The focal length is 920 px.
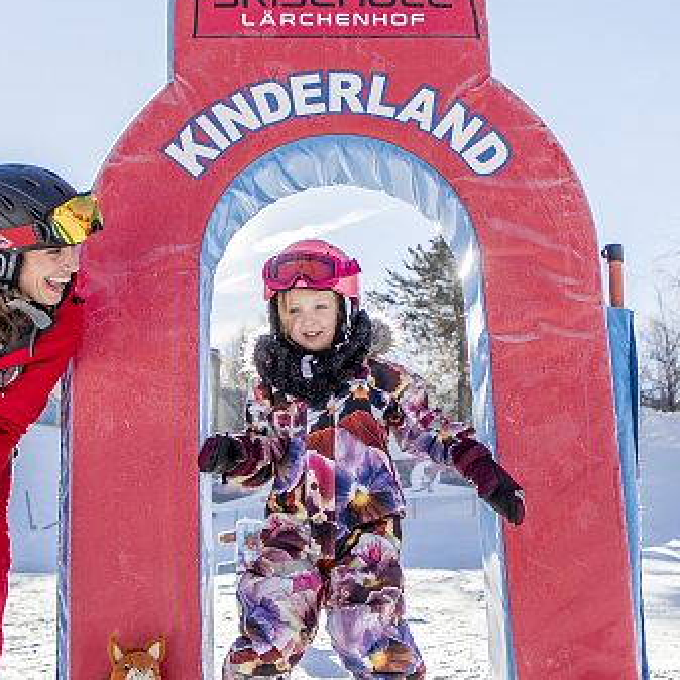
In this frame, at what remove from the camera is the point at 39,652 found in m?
3.96

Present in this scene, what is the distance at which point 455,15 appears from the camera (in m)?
3.24

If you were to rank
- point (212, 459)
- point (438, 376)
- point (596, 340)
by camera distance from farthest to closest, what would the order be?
point (438, 376)
point (596, 340)
point (212, 459)

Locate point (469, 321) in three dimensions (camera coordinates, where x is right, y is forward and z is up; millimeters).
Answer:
(440, 3263, 61)

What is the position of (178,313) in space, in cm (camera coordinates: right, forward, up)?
(-51, 288, 8)

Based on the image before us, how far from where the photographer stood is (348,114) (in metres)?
3.11

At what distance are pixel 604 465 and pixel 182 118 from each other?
1.75 metres

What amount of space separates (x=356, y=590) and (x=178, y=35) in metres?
1.94

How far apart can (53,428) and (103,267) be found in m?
21.3

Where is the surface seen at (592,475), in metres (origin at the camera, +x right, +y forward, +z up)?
(0.77, 2.92, -0.42)

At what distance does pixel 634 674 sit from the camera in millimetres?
2800

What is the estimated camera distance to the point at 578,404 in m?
2.96

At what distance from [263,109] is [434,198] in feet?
2.17

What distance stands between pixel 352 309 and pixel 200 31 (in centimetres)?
116

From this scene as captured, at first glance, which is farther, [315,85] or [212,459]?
[315,85]

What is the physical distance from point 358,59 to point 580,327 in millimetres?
1151

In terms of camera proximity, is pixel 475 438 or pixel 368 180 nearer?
pixel 475 438

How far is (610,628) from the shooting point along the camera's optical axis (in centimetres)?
282

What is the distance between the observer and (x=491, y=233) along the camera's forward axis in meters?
3.08

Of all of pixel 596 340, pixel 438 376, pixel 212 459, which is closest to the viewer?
pixel 212 459

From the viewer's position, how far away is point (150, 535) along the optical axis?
8.95 ft

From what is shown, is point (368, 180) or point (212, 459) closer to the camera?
point (212, 459)

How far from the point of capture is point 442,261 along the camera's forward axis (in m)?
26.0
